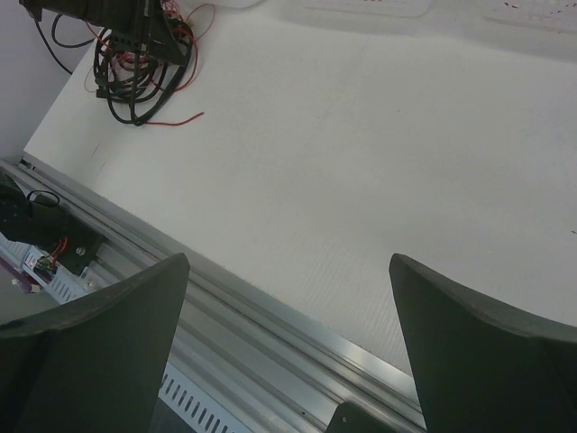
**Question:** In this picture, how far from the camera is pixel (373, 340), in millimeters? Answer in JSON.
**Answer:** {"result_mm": 347}

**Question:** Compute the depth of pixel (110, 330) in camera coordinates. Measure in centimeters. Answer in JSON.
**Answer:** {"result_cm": 8.7}

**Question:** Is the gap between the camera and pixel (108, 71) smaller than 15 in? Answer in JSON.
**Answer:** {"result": false}

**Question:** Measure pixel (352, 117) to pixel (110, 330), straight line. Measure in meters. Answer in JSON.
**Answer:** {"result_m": 0.401}

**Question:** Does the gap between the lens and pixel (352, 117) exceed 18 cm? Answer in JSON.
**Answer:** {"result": true}

